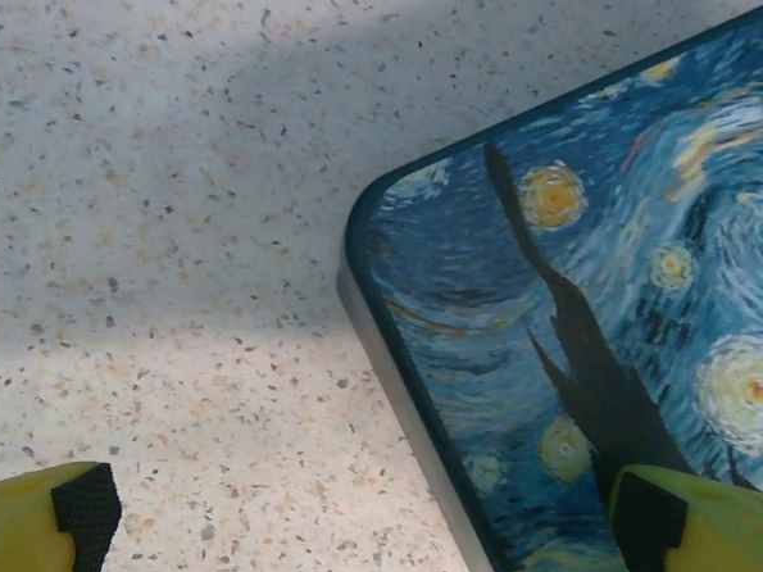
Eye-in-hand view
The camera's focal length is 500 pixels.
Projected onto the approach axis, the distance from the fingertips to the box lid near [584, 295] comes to 3.0cm.
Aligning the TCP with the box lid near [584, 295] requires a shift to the right.
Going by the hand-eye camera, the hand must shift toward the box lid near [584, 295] up.
